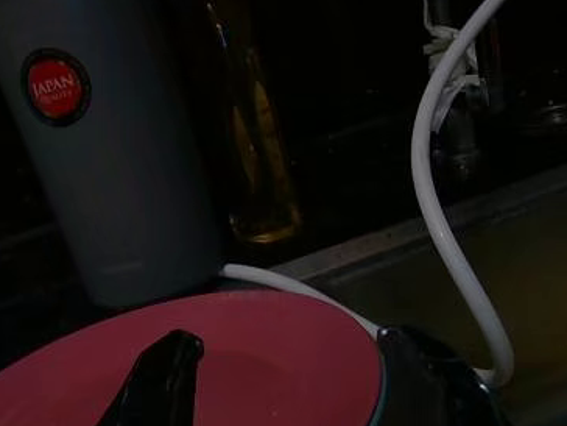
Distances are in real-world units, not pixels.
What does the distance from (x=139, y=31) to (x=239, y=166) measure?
13.6cm

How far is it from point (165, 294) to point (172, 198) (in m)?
0.068

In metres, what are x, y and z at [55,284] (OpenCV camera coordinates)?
(-0.197, 0.061, 0.535)

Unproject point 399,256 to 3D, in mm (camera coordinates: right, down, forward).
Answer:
(91, 35, 509)

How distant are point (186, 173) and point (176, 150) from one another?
1.8 cm

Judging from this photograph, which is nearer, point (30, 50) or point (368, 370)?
point (368, 370)

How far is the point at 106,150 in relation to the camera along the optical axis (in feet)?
1.350

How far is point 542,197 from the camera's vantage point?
21.41 inches

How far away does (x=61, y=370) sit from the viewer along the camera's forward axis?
1.129 ft

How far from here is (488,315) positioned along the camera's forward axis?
1.117ft

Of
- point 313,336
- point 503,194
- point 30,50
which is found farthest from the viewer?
point 503,194

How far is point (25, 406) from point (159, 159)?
7.17 inches

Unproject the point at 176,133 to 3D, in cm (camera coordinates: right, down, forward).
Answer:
(-7.4, -5.4, 43.8)

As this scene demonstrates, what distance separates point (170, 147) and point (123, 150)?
3.4 cm

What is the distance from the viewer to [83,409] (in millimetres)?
317

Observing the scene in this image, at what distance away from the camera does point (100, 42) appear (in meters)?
0.395

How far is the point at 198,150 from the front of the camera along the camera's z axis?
466mm

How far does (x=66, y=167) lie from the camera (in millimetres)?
416

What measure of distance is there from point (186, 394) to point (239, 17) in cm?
42.4

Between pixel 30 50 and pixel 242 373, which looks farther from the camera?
pixel 30 50

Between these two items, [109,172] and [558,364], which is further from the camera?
[558,364]

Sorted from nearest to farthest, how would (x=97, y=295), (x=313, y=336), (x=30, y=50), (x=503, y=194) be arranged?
(x=313, y=336) < (x=30, y=50) < (x=97, y=295) < (x=503, y=194)

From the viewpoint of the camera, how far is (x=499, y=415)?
7.8 centimetres
